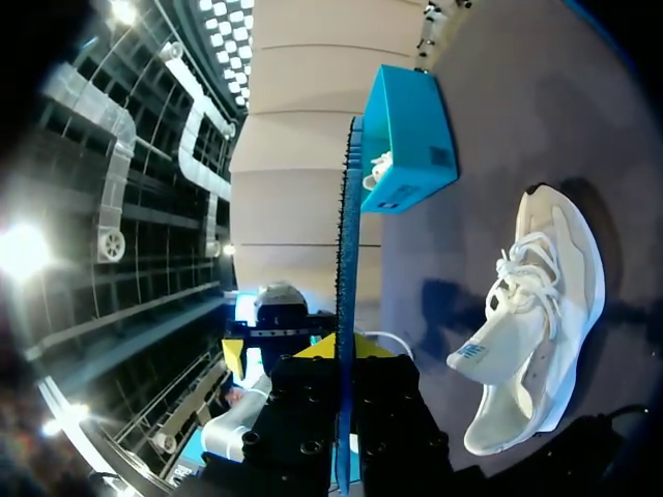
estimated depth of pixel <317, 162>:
1.744 m.
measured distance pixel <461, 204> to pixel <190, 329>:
7.263 m.
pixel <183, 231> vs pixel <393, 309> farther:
Pixel <183, 231>.
